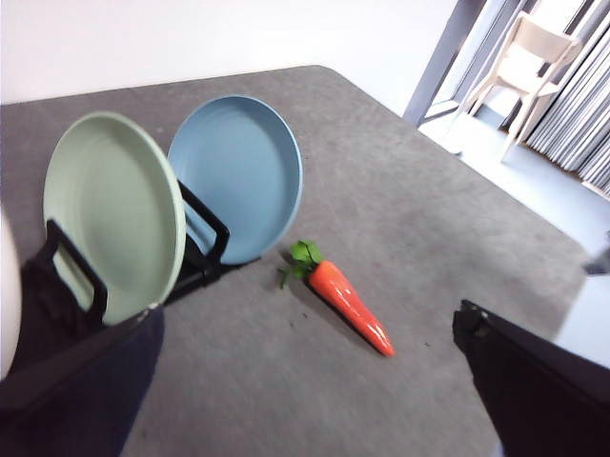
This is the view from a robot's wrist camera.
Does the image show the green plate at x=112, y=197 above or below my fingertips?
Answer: Above.
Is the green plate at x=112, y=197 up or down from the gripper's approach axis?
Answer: Down.
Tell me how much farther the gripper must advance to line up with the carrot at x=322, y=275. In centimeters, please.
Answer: 37.7 centimeters.
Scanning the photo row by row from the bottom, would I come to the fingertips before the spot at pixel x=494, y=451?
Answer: No.
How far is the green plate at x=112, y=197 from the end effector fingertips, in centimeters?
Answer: 37.3 centimeters.
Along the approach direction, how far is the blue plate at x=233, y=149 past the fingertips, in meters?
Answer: 0.416 meters.
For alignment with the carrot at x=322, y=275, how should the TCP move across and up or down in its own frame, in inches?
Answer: 0.5 inches to the right, 6.9 inches down.
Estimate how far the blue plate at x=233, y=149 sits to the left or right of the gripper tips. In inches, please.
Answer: 3.8 inches to the left.
